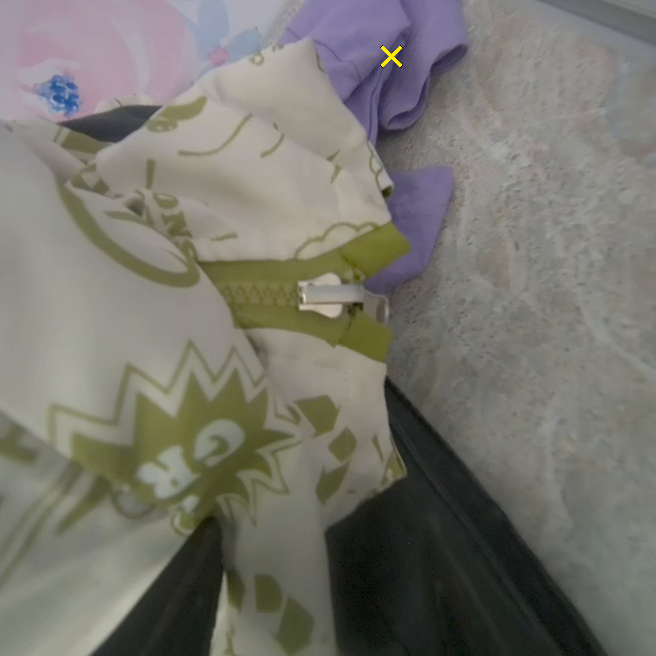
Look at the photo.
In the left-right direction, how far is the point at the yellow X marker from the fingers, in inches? For the point at the yellow X marker: 1.4 inches right.
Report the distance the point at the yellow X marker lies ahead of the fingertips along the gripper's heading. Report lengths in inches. That'd be 5.8 inches.
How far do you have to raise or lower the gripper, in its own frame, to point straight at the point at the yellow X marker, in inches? About 4.6 inches up.
